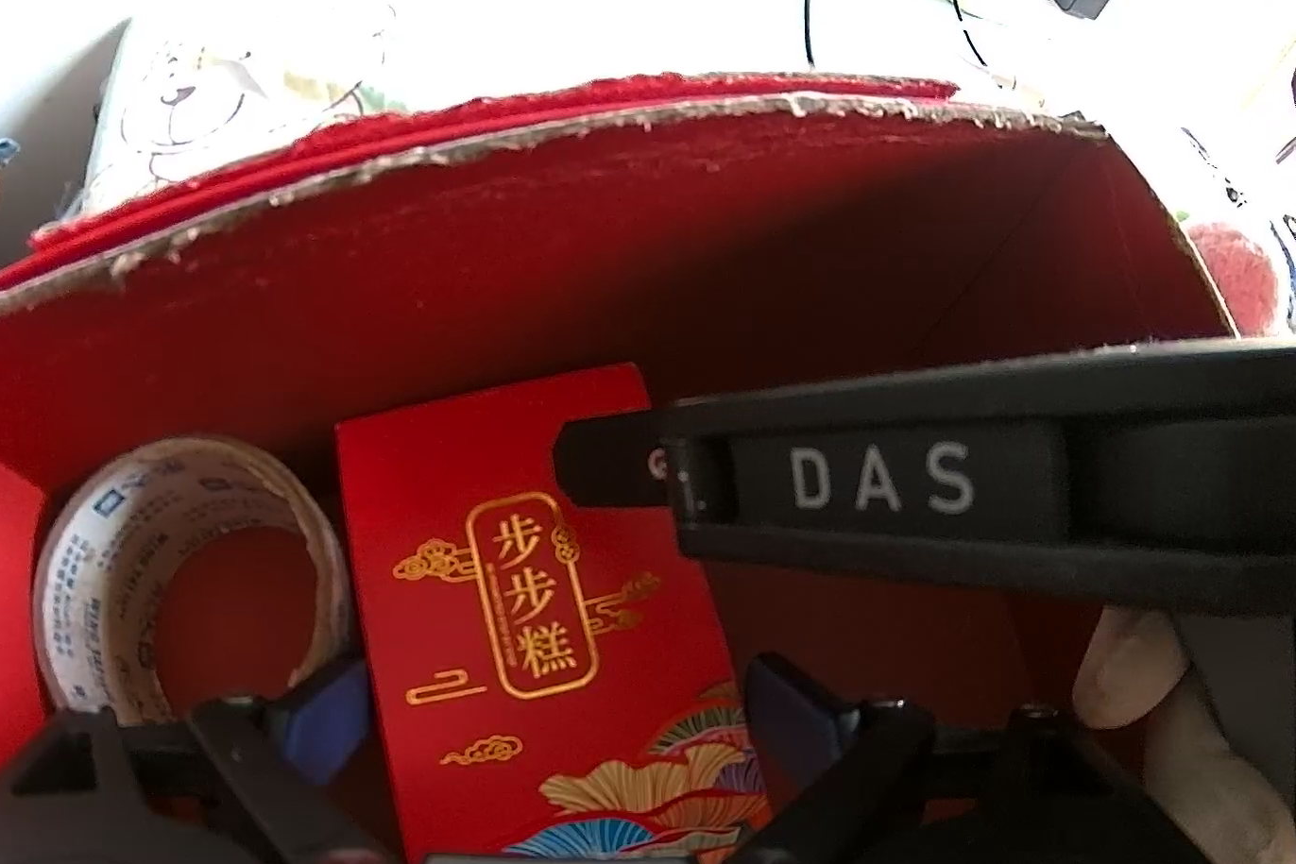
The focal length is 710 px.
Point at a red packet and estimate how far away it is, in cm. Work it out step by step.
Pixel: (558, 700)
Edges: (373, 677), (712, 606)
Size in pixels = sqrt((712 - 373)^2 + (677 - 606)^2) = 346 px
Real size: about 6.7 cm
Depth = focal length * real size / size in pixels = 710 * 6.7 / 346 = 13.7 cm
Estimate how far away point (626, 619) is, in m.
0.132
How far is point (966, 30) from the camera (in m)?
0.261
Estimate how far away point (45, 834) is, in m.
0.053
